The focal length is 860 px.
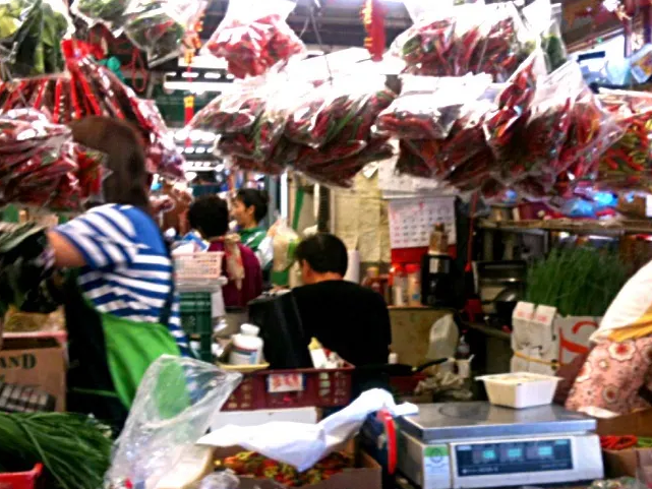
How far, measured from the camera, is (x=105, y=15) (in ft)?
8.86

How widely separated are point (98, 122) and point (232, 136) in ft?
1.54

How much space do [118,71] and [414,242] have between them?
239 cm

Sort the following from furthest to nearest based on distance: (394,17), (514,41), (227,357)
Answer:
(394,17) → (227,357) → (514,41)

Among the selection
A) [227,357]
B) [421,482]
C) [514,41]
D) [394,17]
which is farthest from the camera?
[394,17]

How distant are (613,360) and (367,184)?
12.7 ft

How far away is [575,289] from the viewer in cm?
491

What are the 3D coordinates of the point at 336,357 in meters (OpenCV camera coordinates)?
(0.05, 0.56, 4.26)

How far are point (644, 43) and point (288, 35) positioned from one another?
2171 mm

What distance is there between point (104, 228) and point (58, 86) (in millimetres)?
613

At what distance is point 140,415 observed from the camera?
2.20m

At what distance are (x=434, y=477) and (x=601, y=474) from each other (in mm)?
485

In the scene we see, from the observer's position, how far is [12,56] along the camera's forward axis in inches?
103

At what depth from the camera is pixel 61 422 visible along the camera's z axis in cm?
219

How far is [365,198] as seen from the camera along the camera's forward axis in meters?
6.82

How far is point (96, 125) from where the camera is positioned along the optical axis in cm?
249

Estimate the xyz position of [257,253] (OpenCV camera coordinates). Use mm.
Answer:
(-571, 78, 7234)

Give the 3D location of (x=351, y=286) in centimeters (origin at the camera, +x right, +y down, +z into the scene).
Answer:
(13, 22, 449)

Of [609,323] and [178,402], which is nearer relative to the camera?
[178,402]

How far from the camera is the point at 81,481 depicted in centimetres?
211

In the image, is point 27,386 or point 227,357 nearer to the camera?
point 27,386

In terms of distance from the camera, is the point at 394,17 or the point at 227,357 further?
the point at 394,17

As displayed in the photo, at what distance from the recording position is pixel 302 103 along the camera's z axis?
2.66 metres
